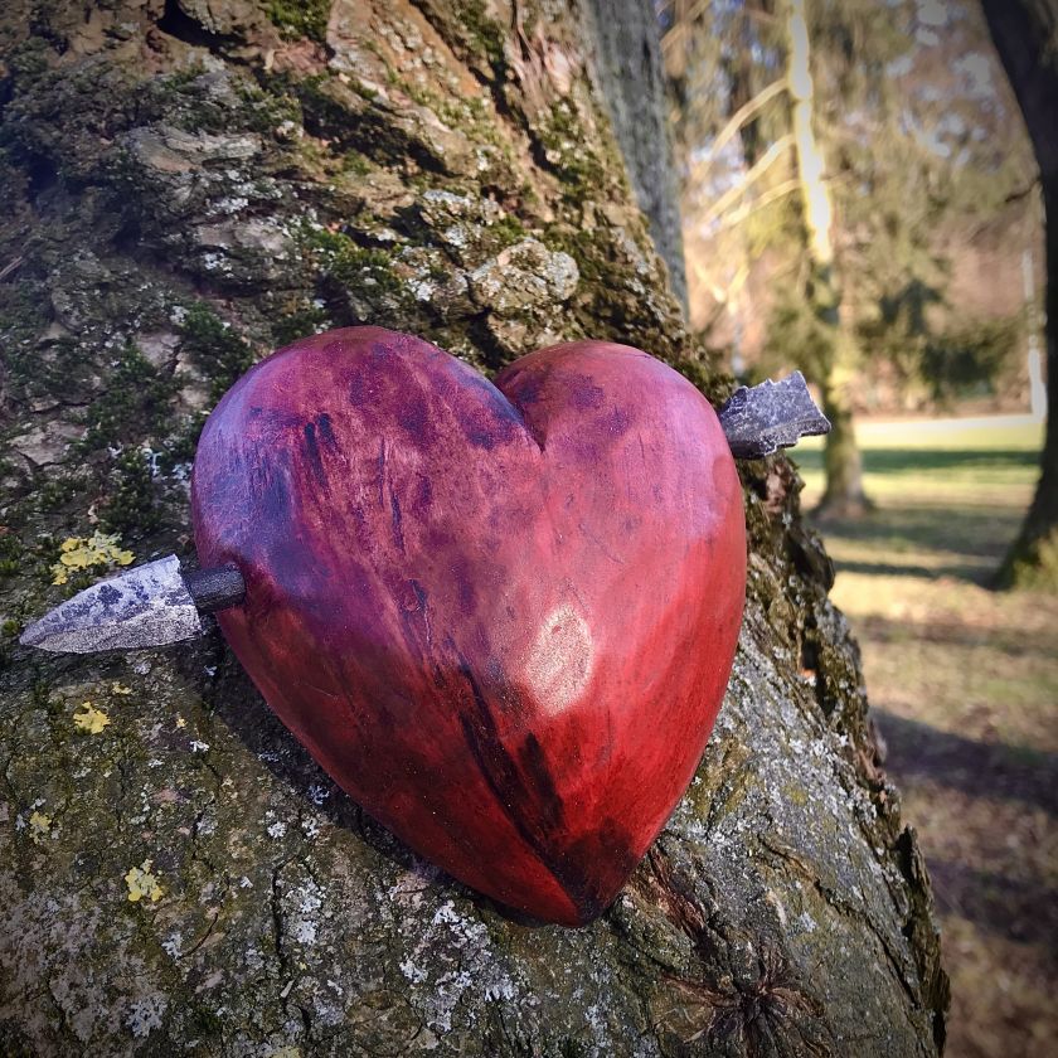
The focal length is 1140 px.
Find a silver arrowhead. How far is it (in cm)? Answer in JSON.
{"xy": [121, 614], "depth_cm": 36.5}
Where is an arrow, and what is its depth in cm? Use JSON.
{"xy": [208, 592], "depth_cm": 37.1}
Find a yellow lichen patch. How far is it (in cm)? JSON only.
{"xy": [90, 554], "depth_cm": 43.9}
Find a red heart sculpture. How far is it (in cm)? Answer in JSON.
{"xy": [484, 595], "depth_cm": 36.7}
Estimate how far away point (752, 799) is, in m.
0.451
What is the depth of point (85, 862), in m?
0.375
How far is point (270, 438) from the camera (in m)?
0.383
